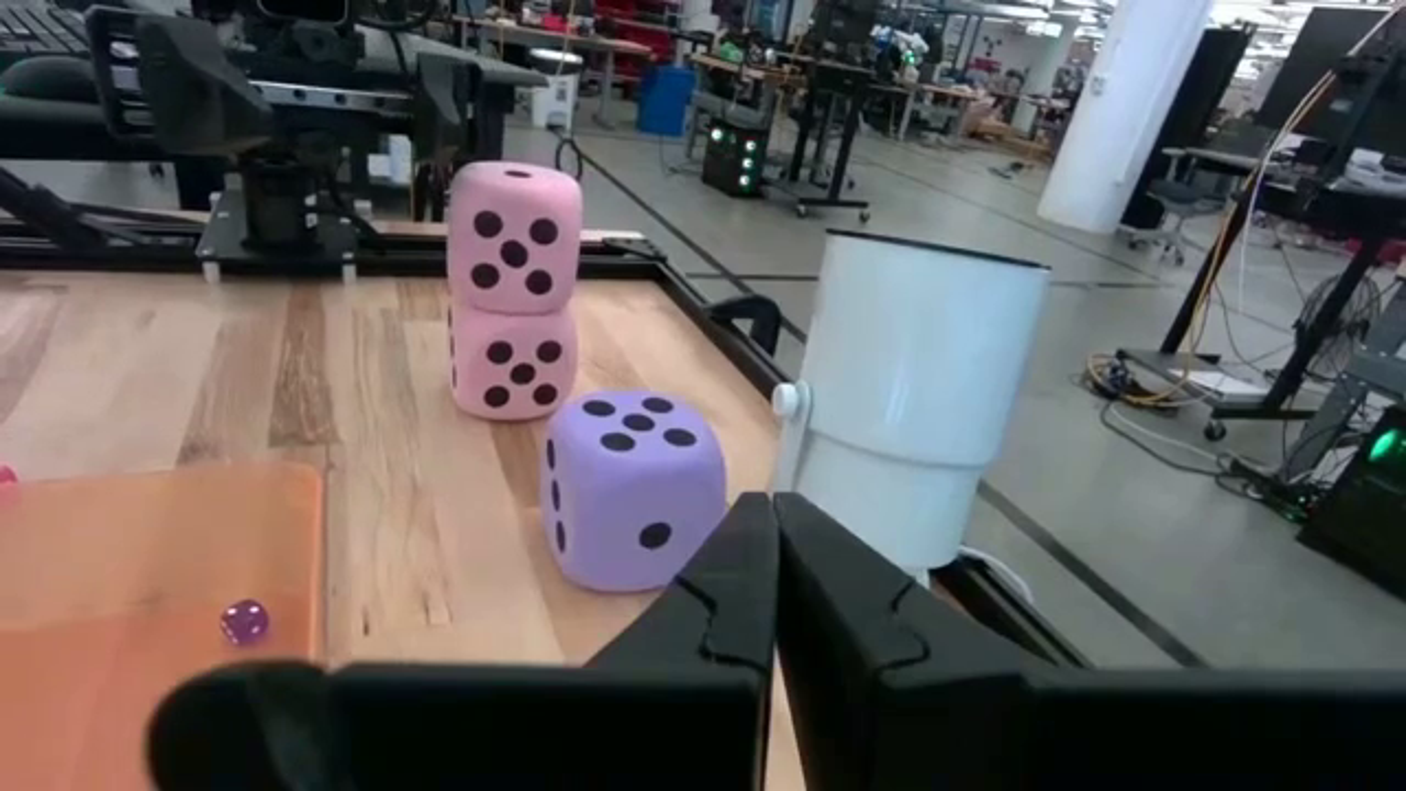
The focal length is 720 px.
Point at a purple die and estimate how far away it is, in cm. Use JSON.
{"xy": [631, 460], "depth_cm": 33.9}
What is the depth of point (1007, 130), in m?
5.389
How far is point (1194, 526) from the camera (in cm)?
215.3
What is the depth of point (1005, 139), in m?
5.448
